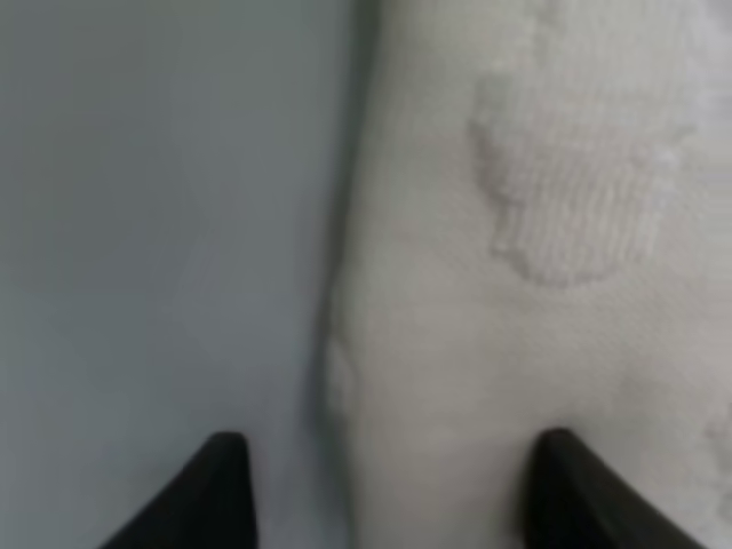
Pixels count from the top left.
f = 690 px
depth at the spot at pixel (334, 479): 11.3 centimeters
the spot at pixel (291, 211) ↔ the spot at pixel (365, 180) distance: 1.2 centimeters
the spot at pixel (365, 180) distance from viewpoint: 9.4 centimeters
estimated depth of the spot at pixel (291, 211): 9.8 centimeters
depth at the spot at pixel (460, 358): 9.9 centimeters
